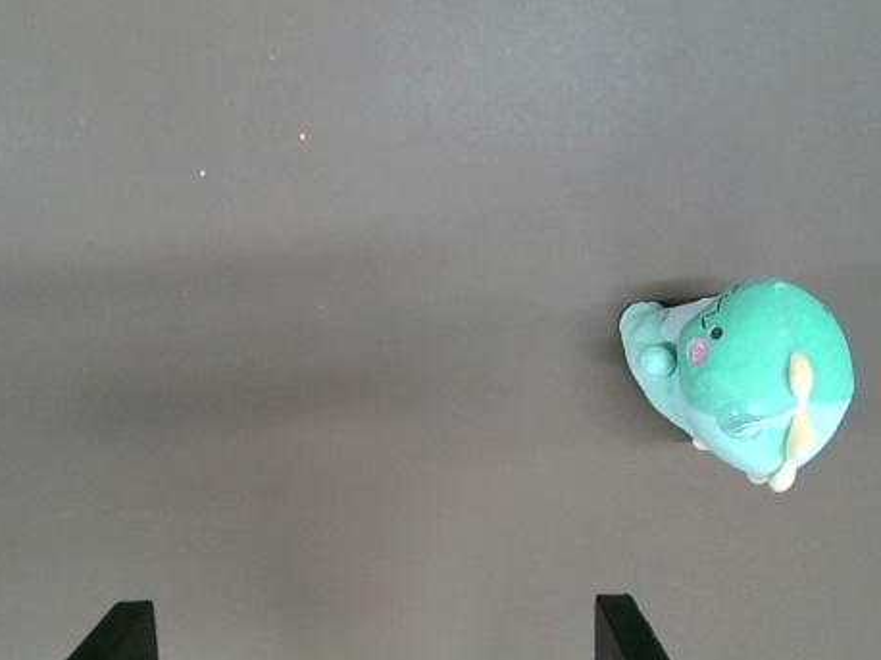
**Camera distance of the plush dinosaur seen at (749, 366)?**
approx. 44.2 centimetres

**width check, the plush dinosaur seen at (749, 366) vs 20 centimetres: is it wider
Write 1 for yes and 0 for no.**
0

